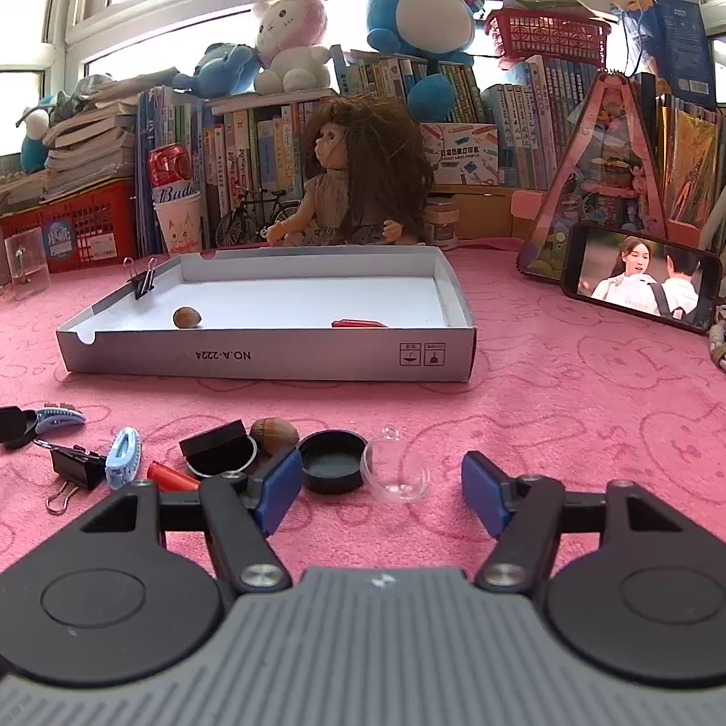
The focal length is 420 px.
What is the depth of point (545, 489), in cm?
8.7
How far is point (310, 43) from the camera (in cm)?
57.0
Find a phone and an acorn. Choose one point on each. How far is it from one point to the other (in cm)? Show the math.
Phone: at (661, 281), depth ≈ 33.7 cm
Acorn: at (273, 434), depth ≈ 18.6 cm
Offset in the image plane ≈ 33.9 cm
Depth offset = 33.7 - 18.6 = 15.1 cm
Distance = √(offset in the image plane² + depth offset²) = √(33.9² + 15.1²) = 37.1 cm
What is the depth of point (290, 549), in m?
0.143
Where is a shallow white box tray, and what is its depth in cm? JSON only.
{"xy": [267, 306], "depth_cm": 37.0}
